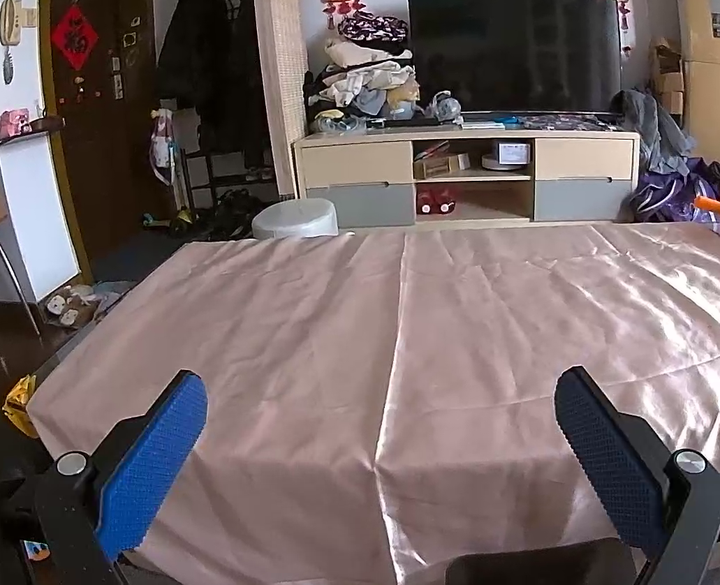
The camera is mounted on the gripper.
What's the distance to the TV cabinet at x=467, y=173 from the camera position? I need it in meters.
~1.74 meters
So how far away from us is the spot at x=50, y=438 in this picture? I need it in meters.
~0.37 meters
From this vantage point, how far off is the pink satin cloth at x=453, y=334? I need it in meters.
~0.46 meters
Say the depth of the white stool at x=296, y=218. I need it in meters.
~1.50 meters
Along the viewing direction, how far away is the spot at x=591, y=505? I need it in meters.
~0.31 meters
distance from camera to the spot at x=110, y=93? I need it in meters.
~2.03 meters
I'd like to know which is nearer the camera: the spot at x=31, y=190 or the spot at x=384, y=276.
The spot at x=384, y=276
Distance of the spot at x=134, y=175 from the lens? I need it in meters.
~2.32 meters
